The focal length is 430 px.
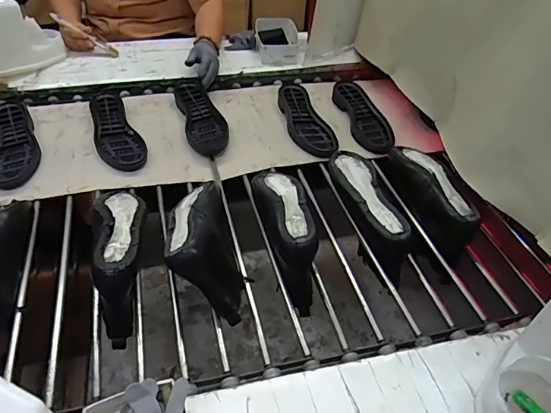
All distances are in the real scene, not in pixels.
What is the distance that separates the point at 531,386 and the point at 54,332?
65.2cm

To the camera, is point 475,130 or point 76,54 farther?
point 76,54

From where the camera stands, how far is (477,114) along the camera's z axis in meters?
0.824

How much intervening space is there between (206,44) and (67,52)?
0.415 m

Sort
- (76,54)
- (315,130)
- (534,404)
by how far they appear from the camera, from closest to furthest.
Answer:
(534,404) < (315,130) < (76,54)

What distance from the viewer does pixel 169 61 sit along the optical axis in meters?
1.158

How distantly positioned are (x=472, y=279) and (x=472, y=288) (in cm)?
1.8

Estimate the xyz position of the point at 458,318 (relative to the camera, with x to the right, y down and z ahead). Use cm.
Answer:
(32.5, 20.0, 76.2)

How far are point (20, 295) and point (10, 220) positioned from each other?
13.3 cm

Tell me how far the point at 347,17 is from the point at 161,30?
0.587 meters

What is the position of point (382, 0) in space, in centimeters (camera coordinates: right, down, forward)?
(27.6, -53.3, 110.5)

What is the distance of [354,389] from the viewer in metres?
0.549

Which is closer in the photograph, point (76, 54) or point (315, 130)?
point (315, 130)

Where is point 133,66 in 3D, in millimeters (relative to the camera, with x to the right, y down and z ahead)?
(-388, -382, 1165)

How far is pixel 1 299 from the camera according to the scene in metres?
0.640

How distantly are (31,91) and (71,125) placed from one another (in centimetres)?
19.3

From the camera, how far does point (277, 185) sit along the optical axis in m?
0.789

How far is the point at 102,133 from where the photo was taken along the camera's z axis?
37.66 inches

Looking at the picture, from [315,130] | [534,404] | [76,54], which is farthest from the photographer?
[76,54]

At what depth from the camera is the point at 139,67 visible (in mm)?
1160

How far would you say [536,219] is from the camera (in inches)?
26.97

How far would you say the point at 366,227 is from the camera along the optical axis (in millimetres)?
774

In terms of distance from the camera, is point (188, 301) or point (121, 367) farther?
point (188, 301)
